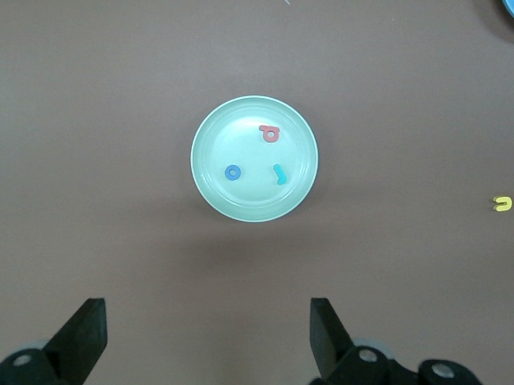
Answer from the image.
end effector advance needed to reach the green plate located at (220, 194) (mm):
397
